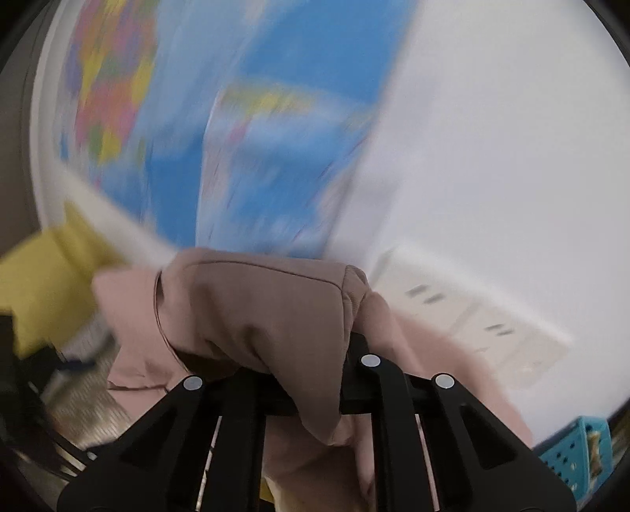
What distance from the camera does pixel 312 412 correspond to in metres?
0.073

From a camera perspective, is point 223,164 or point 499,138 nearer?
point 499,138

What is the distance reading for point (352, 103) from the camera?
137 millimetres

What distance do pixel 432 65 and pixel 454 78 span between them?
0.016 meters

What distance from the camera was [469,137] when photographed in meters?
0.121

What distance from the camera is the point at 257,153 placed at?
176 millimetres

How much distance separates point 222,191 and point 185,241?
0.090m

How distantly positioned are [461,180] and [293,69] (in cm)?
14.0

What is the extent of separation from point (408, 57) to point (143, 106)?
276mm

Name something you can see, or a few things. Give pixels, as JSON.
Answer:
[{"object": "pink garment", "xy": [256, 303]}, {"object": "blue basket", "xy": [574, 453]}]

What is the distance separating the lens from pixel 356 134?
148 mm

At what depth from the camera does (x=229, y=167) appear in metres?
0.190

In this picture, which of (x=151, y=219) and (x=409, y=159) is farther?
(x=151, y=219)

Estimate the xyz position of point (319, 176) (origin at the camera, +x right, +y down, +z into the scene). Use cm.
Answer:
(0.2, -5.7, 17.0)

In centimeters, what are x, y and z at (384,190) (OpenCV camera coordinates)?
(4.6, -4.5, 15.9)

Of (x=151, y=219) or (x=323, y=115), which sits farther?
(x=151, y=219)

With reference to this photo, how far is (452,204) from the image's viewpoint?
14.6 cm

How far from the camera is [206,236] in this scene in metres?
0.233
